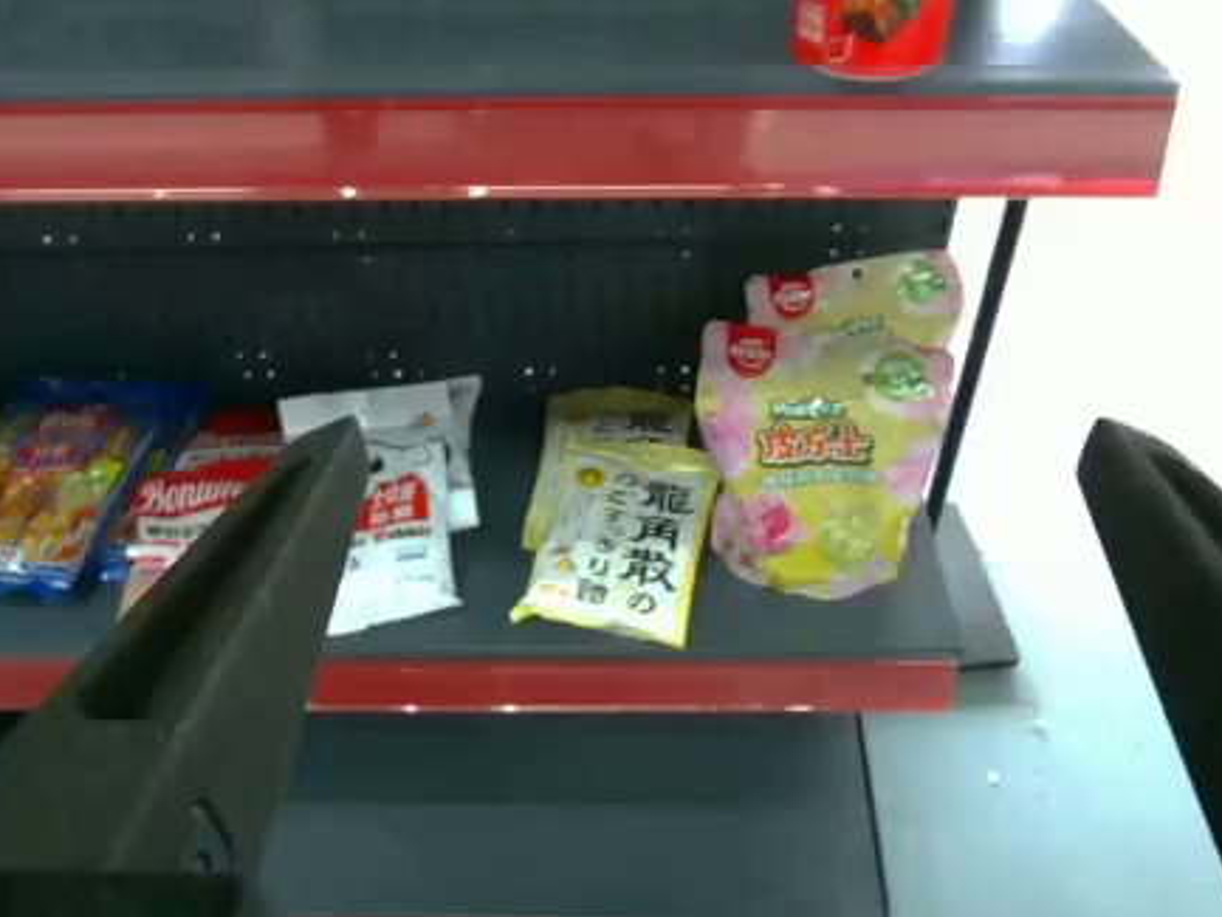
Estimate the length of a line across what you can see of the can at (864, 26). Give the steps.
True size: about 6.1 cm
Edges: (794, 26), (946, 26)
Apparent size = 946 - 794 = 152 px
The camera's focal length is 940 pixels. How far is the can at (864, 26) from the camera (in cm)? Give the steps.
Distance = focal length * true size / apparent size = 940 * 6.1 / 152 = 37.7 cm
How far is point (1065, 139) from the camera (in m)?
0.390
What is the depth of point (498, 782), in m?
1.048
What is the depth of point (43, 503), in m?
0.756
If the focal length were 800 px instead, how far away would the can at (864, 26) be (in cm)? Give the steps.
Distance = focal length * true size / apparent size = 800 * 6.1 / 152 = 32.1 cm
